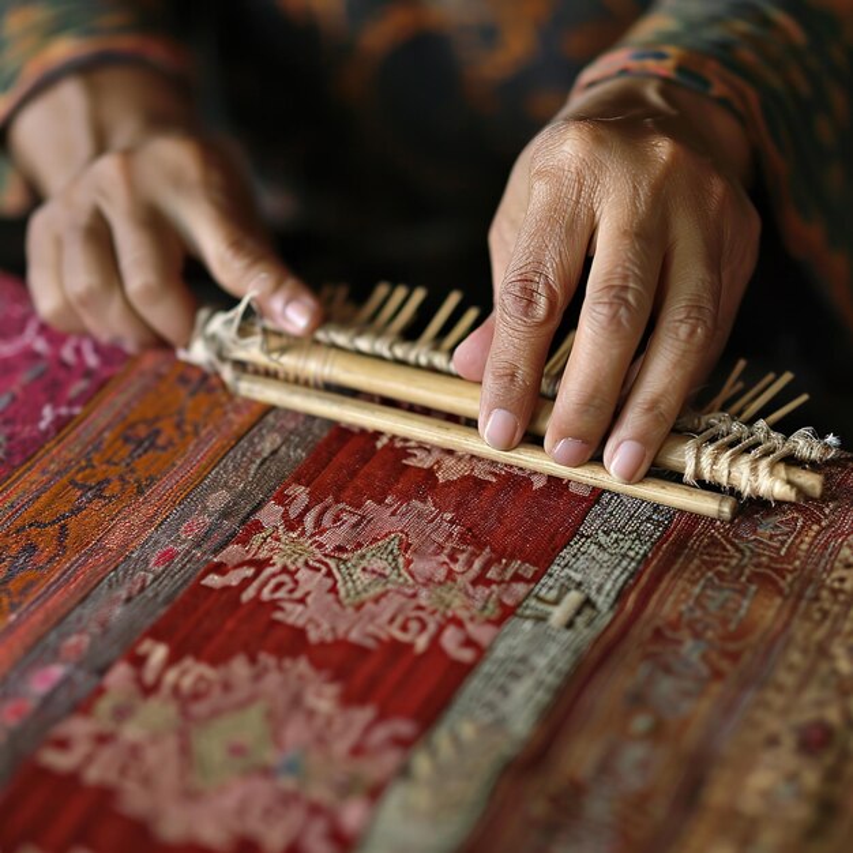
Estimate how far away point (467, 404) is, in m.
0.658
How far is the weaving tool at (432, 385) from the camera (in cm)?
65.5
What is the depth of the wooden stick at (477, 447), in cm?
64.3
